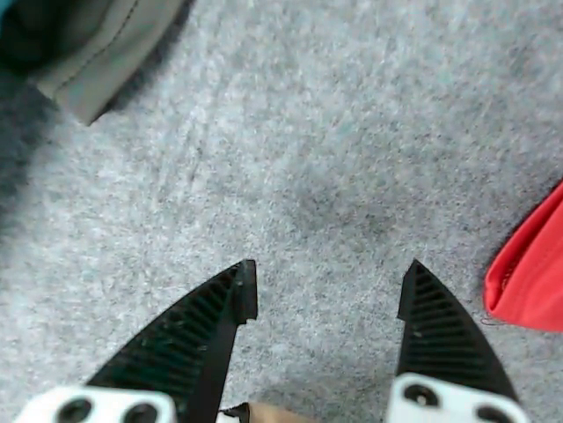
line length the surface at (281, 18) to the grey felt-like table cover @ (334, 132):
42 millimetres.
the surface at (325, 99) depth value:
139 millimetres.
the grey felt-like table cover @ (334, 132) camera range:
144 millimetres.
distant one of the surface at (223, 38), the surface at (545, 388):
The surface at (545, 388).
the surface at (144, 131) distance to camera:
141 millimetres.
